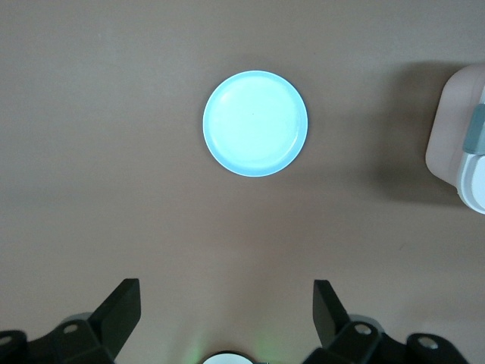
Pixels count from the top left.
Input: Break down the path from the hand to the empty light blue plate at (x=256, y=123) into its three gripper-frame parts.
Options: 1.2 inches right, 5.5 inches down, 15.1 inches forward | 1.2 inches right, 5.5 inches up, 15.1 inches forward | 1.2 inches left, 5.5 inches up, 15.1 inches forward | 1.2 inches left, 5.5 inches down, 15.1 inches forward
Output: 1.2 inches right, 5.5 inches up, 15.1 inches forward
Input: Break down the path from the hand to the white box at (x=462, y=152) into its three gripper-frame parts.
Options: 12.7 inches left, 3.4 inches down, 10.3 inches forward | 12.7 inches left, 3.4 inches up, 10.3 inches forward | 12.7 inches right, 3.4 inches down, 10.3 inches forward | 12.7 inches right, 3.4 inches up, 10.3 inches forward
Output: 12.7 inches right, 3.4 inches up, 10.3 inches forward
